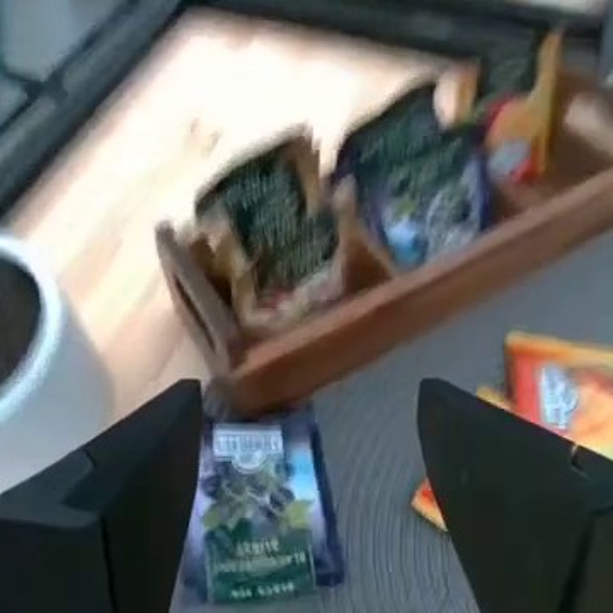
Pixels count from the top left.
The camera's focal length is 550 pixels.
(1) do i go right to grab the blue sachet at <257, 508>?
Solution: No
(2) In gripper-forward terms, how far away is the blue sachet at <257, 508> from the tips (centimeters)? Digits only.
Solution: 8.8
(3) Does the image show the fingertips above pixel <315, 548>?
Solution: Yes
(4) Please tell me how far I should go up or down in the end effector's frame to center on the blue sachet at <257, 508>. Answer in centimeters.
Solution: 9.7 down
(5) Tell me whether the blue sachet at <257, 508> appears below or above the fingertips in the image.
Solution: Below
